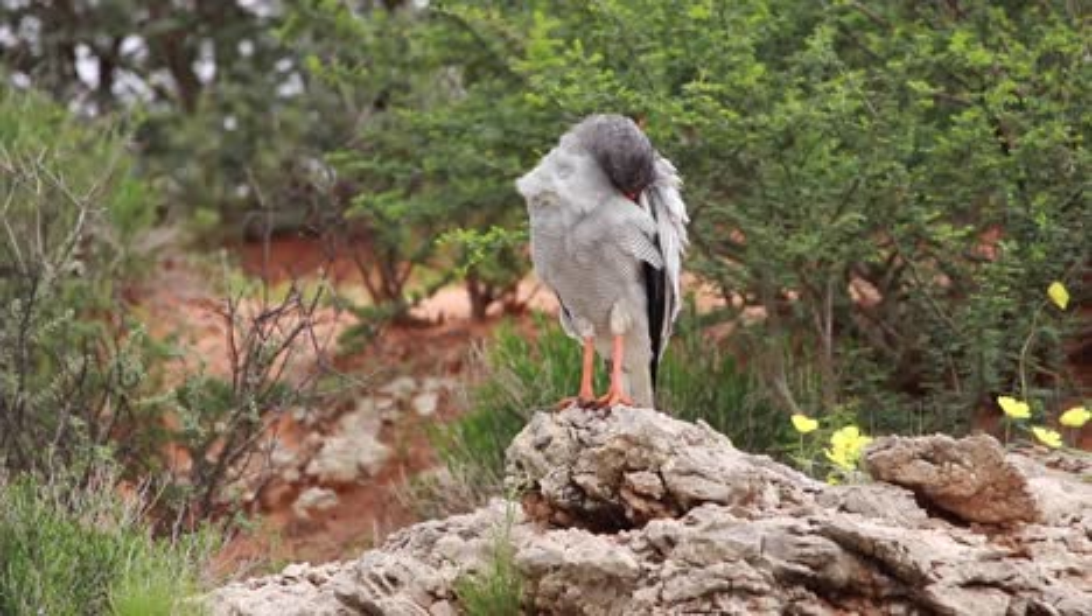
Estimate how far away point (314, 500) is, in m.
20.734
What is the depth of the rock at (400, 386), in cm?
2218.7
